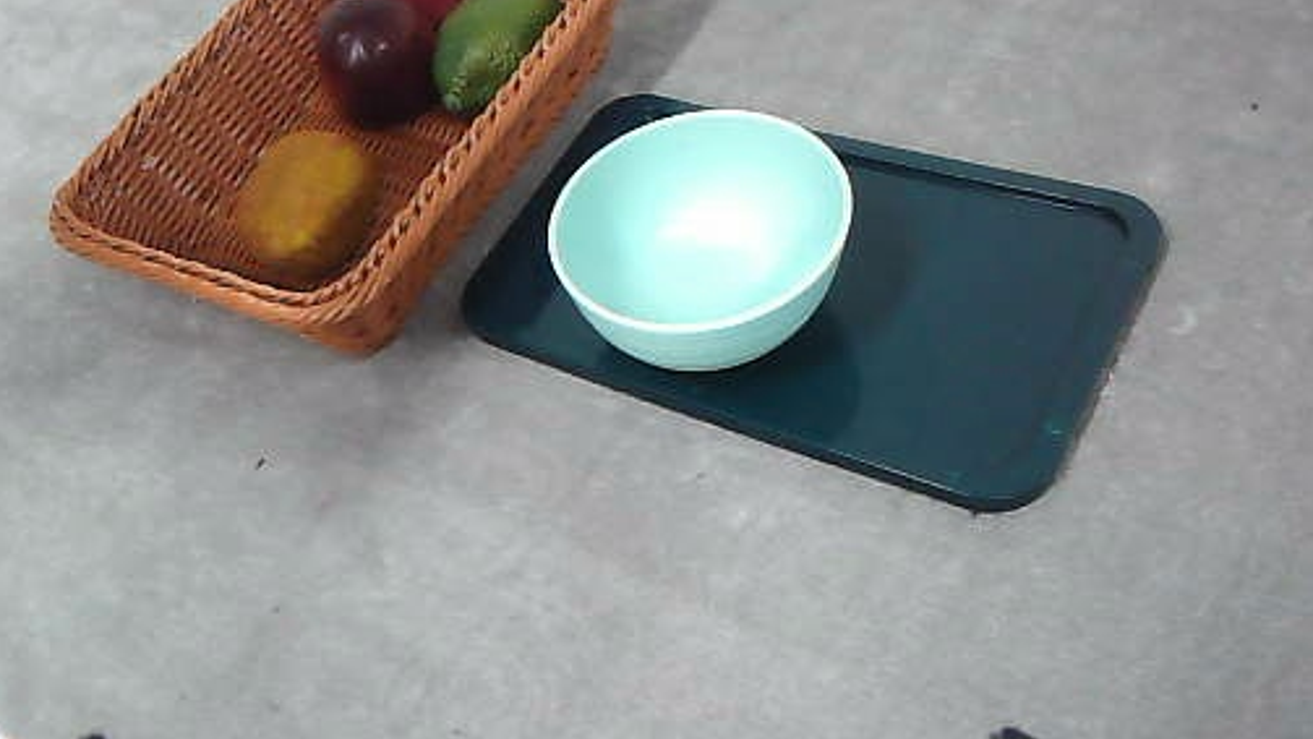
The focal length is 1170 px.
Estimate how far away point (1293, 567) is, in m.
0.40
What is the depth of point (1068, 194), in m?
0.49
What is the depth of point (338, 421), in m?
0.53
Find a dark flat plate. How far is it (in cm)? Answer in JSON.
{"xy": [1001, 335], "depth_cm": 46.8}
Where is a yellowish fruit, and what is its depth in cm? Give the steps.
Pixel: (309, 199)
Edges: (266, 266), (353, 136)
Size in pixels = √((353 − 266)² + (266 − 136)²) = 156 px
Real size ≈ 7.3 cm
Depth = focal length × real size / size in pixels = 1170 × 7.3 / 156 = 54.8 cm
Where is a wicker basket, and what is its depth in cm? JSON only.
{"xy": [194, 139], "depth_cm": 59.8}
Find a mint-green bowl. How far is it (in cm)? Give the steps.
Pixel: (700, 233)
Edges: (585, 317), (833, 152)
Size in pixels = √((833 − 585)² + (317 − 152)²) = 298 px
Real size ≈ 11.8 cm
Depth = focal length × real size / size in pixels = 1170 × 11.8 / 298 = 46.3 cm
